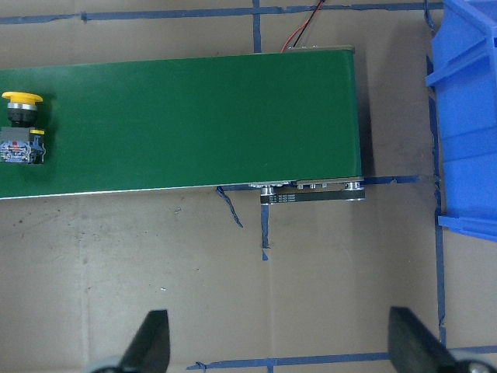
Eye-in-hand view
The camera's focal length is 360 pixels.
The horizontal and vertical correction to target the blue plastic bin at x=463, y=78 is 238mm right and 155mm up.
The fingertips would come level with the blue plastic bin at x=463, y=78 after a forward move of 283mm.
